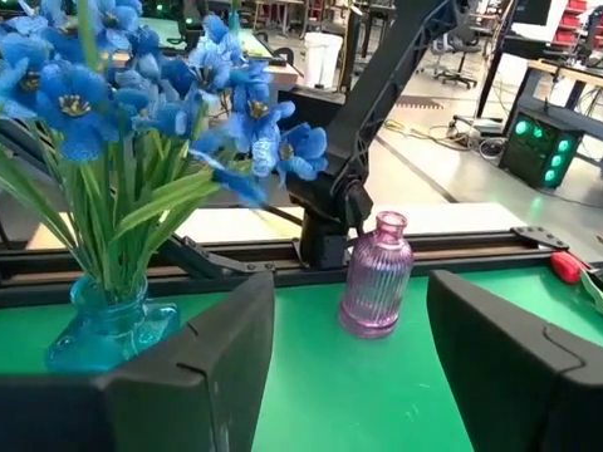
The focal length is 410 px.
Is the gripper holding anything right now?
No, nothing
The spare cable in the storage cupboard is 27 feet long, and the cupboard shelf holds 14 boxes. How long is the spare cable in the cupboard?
The spare cable is 27 feet long.
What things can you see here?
Blue flowers, glass vase, purple bottle, robot arm, green tabletop, gripper fingers
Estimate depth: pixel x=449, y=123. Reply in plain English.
161.3 in, roughly.
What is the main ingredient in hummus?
Chickpeas
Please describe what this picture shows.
A gripper's open dark fingers reach over a green tabletop with blue flowers in a glass vase and a ribbed purple glass bottle, with a robot arm and a workshop-like room behind.
